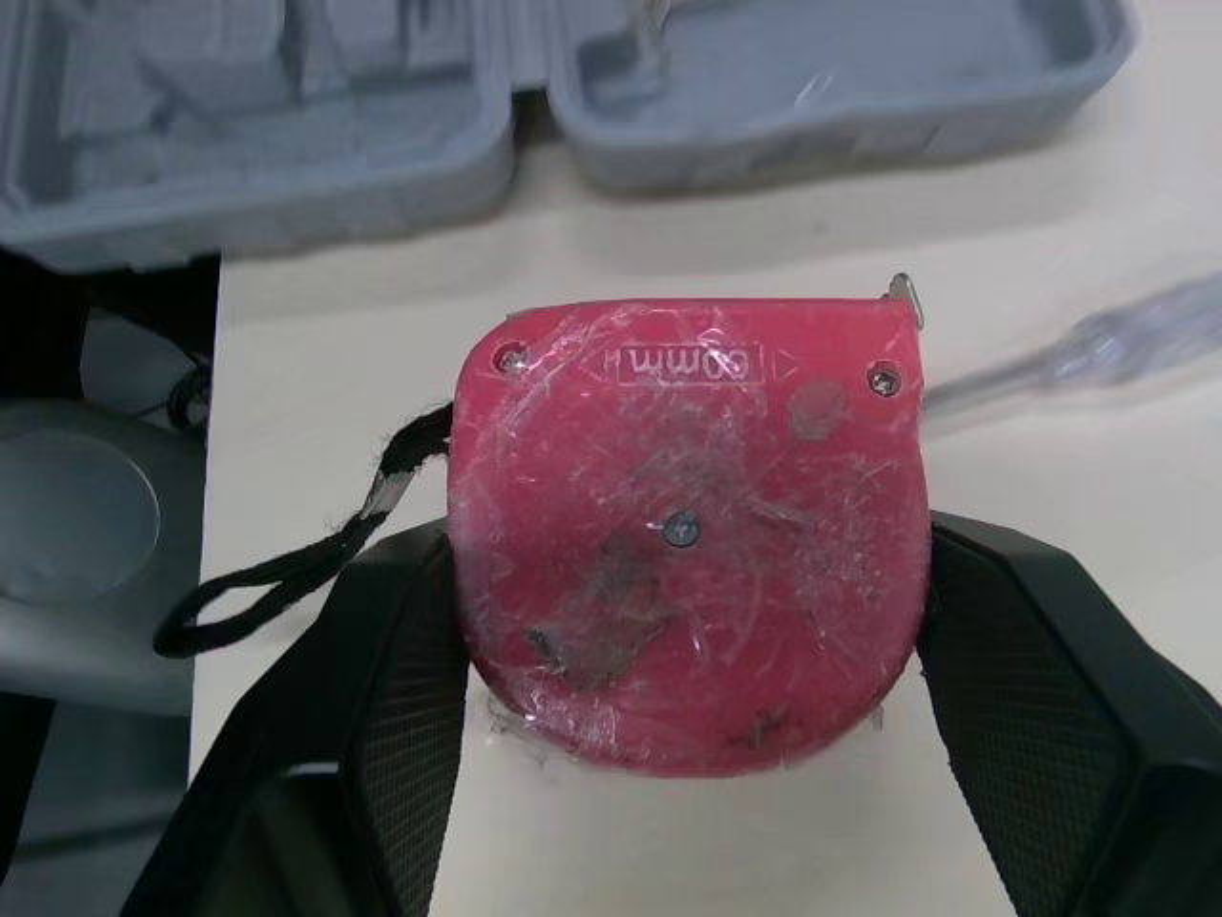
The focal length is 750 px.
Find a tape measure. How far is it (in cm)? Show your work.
Pixel: (686, 556)
Edges: (677, 300), (698, 775)
Size in pixels = √((698 - 677)² + (775 - 300)²) = 475 px
Real size ≈ 5.5 cm
Depth = focal length · real size / size in pixels = 750 · 5.5 / 475 = 8.7 cm
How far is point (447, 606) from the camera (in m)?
0.086
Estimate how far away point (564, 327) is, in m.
0.093
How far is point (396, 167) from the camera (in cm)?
15.1
